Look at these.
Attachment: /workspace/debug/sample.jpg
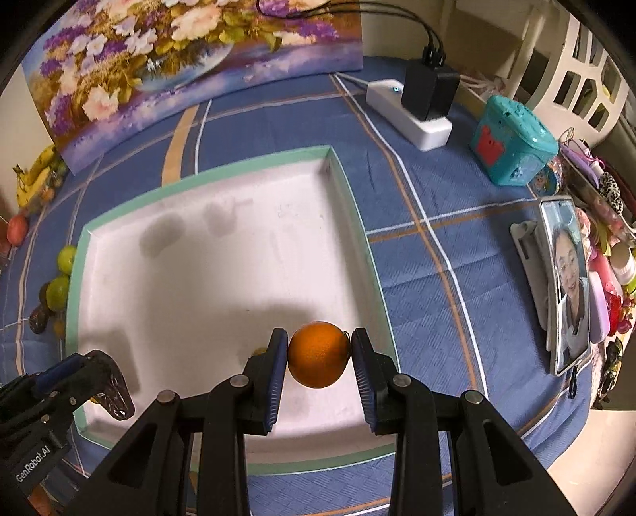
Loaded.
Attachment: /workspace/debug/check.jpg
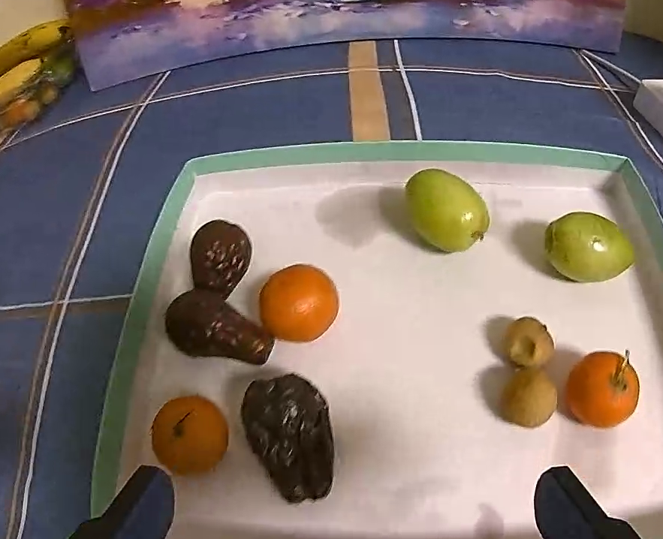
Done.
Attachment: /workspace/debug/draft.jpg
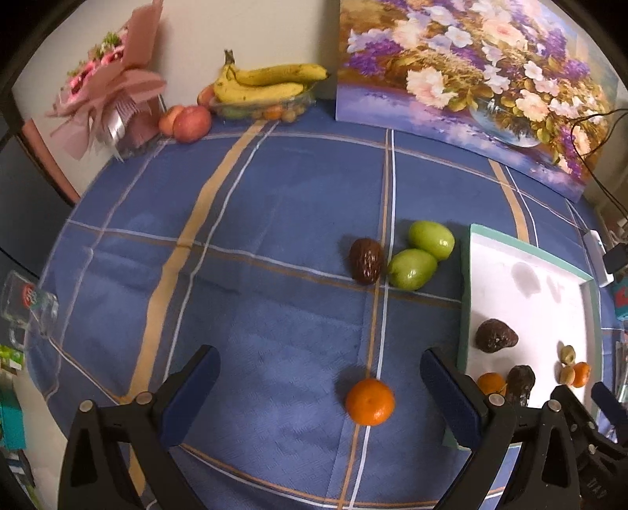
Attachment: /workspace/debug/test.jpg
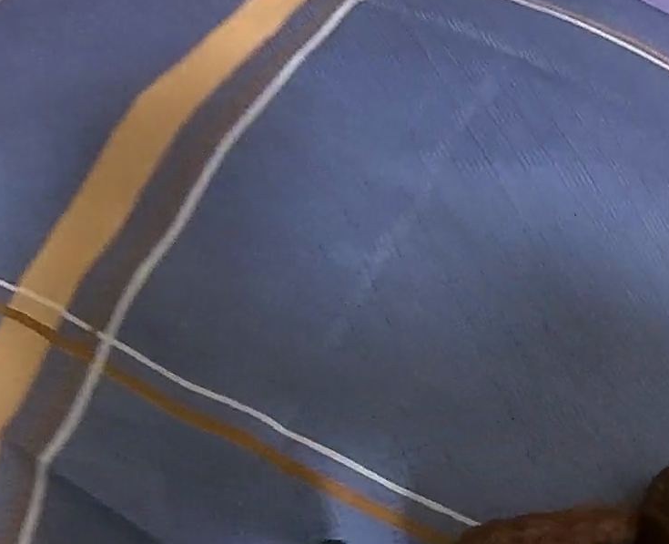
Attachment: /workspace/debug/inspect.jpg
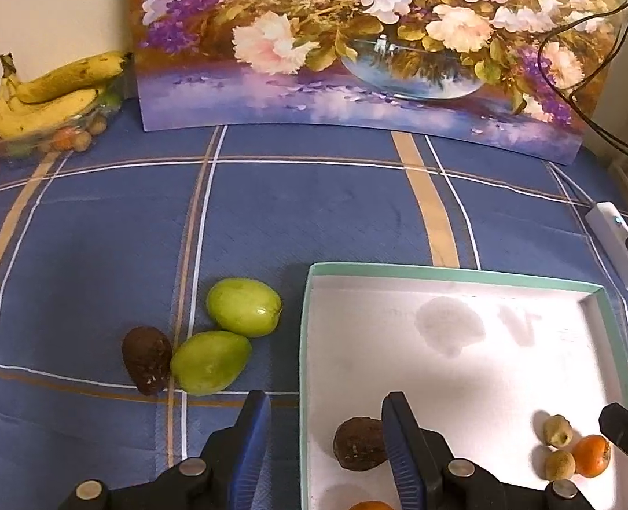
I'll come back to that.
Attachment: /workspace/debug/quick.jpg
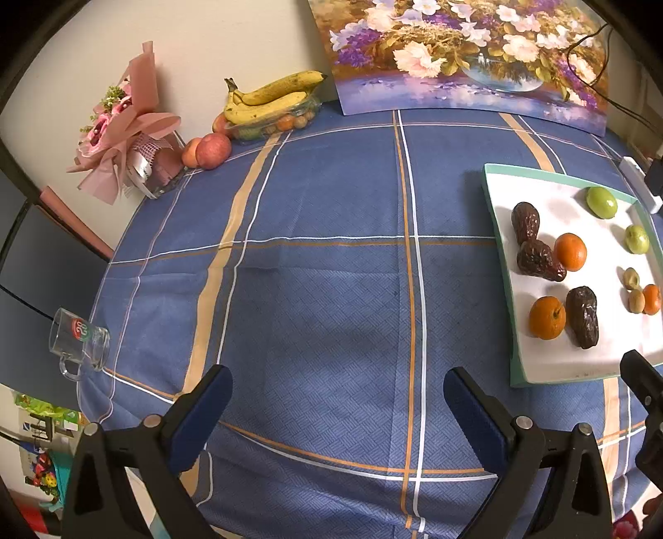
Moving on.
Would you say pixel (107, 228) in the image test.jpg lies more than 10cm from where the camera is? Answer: yes
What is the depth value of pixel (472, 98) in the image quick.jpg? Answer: About 29.7cm from the camera.
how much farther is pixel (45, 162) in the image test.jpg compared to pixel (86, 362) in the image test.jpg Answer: That's about 4.0cm.
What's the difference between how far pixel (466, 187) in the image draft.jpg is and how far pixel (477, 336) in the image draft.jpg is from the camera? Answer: Just about 9.2cm.
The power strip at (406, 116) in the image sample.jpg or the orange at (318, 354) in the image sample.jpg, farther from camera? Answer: The power strip lies farther out.
